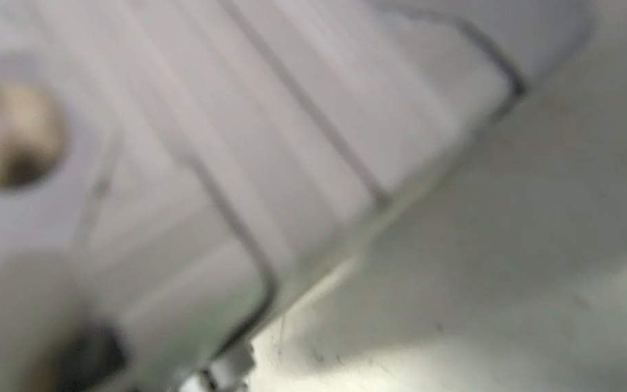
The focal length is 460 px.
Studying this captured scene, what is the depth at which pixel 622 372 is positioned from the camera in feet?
0.231

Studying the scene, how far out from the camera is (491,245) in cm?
7.6

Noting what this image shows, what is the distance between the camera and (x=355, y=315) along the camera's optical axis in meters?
0.116

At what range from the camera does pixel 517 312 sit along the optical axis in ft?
0.259

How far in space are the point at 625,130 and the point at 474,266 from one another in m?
0.032

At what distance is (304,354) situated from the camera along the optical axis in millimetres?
152

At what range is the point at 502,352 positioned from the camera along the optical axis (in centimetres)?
8.6

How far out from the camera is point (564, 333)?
0.074 metres

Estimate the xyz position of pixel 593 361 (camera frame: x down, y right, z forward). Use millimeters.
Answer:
(21, 38, 73)

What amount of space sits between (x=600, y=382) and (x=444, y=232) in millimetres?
28

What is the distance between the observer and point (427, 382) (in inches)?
4.20

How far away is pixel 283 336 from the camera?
15.9 centimetres

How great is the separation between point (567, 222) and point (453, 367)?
0.142 feet

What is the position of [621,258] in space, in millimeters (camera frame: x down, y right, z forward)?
(7, 36, 63)

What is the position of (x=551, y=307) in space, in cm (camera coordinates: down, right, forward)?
(1.5, 3.3, 7.3)
